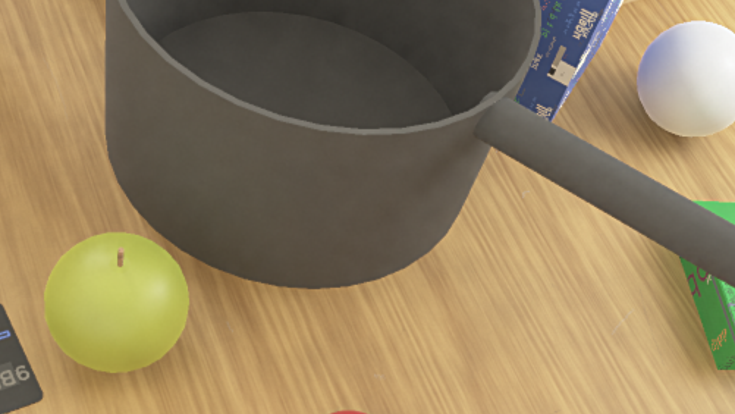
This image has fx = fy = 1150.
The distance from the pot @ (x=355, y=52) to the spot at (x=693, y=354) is 252mm.
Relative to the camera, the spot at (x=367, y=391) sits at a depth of 526mm.
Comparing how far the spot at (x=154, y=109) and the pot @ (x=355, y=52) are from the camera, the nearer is the spot at (x=154, y=109).
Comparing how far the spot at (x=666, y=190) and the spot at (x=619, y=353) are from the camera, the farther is the spot at (x=619, y=353).
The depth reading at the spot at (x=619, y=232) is 622mm.
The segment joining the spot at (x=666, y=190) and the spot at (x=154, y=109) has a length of 219mm.
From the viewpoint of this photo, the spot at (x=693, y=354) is 579mm away.
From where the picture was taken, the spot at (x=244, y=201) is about 507mm away.
